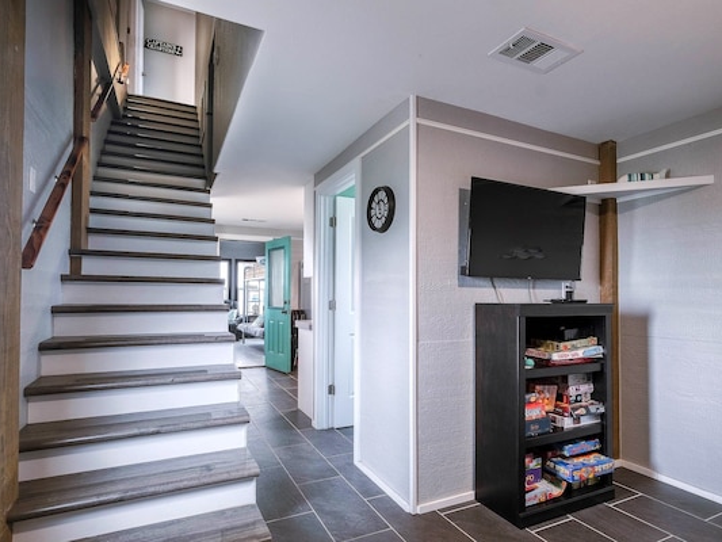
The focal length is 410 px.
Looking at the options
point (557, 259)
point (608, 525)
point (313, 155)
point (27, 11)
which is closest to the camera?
point (27, 11)

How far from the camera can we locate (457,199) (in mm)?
2509

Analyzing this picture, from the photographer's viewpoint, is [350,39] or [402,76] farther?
[402,76]

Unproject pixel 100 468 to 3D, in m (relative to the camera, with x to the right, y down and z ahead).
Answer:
(-1.17, 0.89, 1.80)

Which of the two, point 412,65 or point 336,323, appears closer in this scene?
point 412,65

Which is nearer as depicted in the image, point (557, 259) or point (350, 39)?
point (350, 39)

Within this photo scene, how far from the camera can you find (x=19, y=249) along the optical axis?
155 cm

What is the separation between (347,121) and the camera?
107 inches

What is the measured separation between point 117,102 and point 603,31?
4587 millimetres

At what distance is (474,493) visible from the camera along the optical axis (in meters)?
2.49

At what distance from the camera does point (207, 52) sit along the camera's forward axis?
5.12m

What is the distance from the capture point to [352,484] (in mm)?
2633

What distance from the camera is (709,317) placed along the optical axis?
2.57 meters

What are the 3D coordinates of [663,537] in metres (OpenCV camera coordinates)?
(1.53, 1.35, 2.14)

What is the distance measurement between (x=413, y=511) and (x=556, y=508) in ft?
2.58

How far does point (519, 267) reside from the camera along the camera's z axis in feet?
8.51

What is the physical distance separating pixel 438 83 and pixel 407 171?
0.50 m

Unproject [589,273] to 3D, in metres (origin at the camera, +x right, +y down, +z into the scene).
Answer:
(1.67, 0.01, 3.06)

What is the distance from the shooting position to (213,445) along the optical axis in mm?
2021

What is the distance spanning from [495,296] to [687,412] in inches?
55.2

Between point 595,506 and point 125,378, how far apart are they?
273 cm

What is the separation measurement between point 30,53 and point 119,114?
303cm

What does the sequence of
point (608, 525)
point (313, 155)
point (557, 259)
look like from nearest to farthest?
point (608, 525) → point (557, 259) → point (313, 155)
